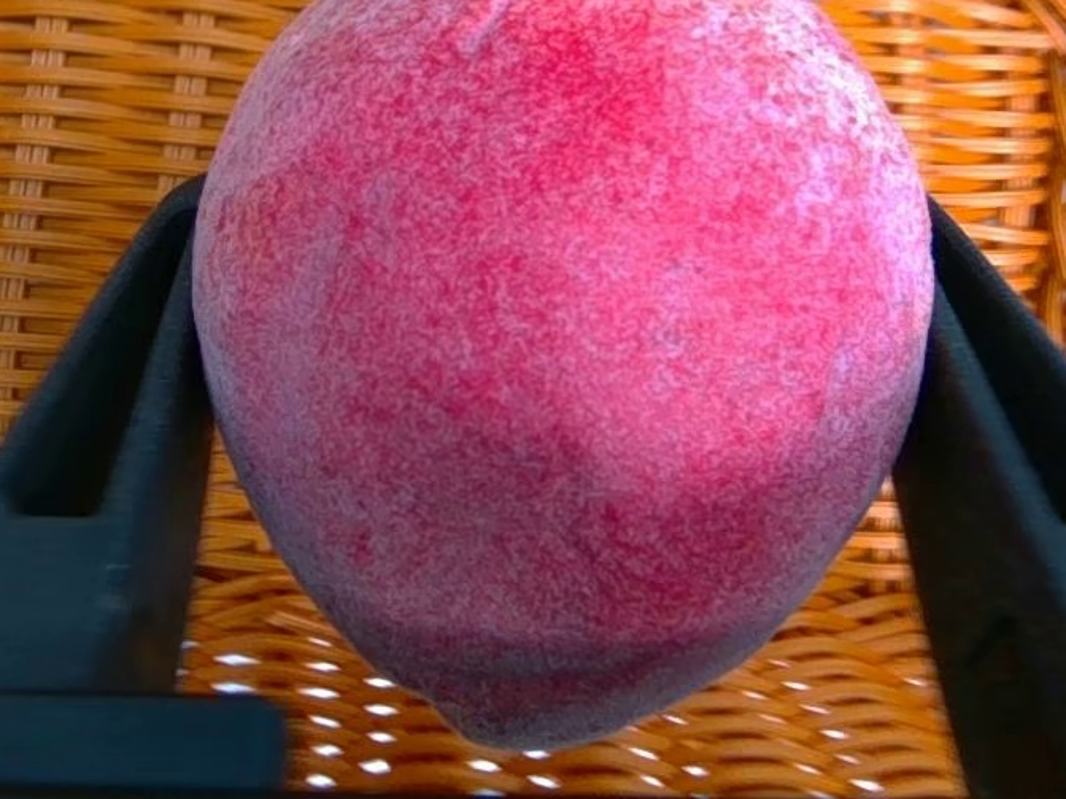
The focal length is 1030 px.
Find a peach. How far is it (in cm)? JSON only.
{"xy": [560, 274], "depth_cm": 7.8}
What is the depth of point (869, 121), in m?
0.089
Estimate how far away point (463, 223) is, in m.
0.079
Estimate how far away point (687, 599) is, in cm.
8.2
